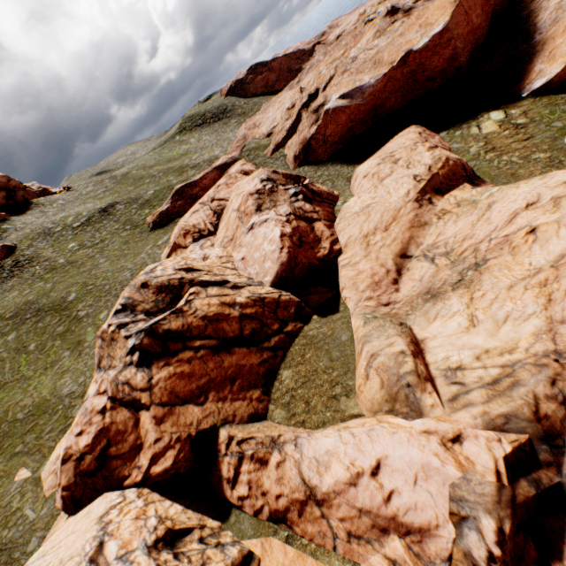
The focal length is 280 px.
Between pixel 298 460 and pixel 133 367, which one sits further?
pixel 133 367

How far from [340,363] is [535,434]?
903cm

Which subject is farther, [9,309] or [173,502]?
[9,309]

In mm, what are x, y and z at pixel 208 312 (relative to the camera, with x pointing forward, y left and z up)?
(18719, 4943, -1960)

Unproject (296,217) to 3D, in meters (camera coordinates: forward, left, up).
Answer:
(24.06, -1.17, 5.60)

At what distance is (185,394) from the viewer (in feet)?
52.6

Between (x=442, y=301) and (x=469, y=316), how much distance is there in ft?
5.94

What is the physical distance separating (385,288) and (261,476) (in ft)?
44.1

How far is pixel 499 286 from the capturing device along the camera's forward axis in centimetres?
1469

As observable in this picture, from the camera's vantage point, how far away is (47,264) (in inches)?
1598

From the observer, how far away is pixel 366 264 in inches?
811

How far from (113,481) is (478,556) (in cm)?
1607

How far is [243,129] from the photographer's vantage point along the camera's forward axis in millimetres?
54125

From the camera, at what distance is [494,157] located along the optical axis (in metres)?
26.0

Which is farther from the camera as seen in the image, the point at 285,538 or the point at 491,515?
the point at 285,538

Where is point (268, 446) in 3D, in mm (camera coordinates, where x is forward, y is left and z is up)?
(14453, 745, -8333)

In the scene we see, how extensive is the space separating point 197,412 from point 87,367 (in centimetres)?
1475

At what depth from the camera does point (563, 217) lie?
522 inches

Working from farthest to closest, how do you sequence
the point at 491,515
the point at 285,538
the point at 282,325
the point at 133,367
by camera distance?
the point at 282,325
the point at 133,367
the point at 285,538
the point at 491,515

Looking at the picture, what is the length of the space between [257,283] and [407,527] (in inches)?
652

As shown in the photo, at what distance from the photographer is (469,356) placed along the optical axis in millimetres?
13734

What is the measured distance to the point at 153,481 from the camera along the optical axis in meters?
14.4

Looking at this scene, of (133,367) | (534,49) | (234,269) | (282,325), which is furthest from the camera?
(534,49)
